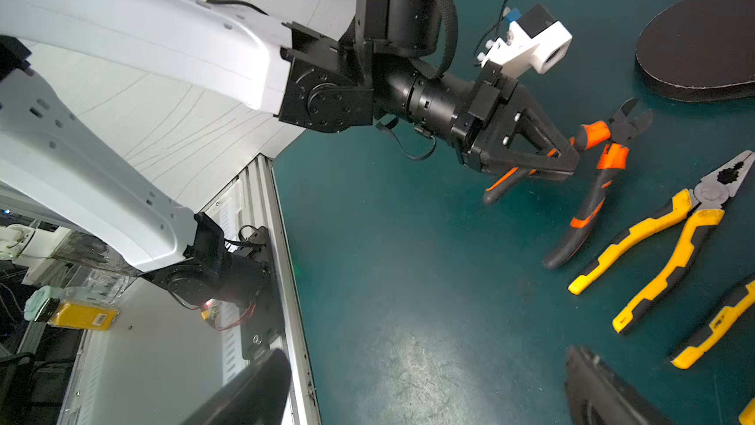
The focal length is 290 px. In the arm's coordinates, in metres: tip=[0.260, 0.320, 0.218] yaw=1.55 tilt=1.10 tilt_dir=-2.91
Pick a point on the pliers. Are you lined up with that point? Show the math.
Pliers: pixel (697, 204)
Spot straight below the gripper: (524, 396)
Offset right in the image ~ 0.164 m
Offset up in the image ~ 0.125 m
Image right, in the arm's axes = (cos(yaw), sin(yaw)) = (cos(1.55), sin(1.55)) = (0.021, 1.000)
Image up, in the arm's axes = (-sin(yaw), cos(yaw)) = (-1.000, 0.021)
Move = offset right * image right + offset up * image up = 0.164 * (0.021, 1.000) + 0.125 * (-1.000, 0.021) = (-0.122, 0.167) m
Goal = tip + move = (0.260, 0.320) + (-0.122, 0.167) = (0.138, 0.487) m
Length of the move = sqrt((-0.122)**2 + 0.167**2) = 0.207 m
Lined up (within 0.02 m)? 0.207 >= 0.02, so no
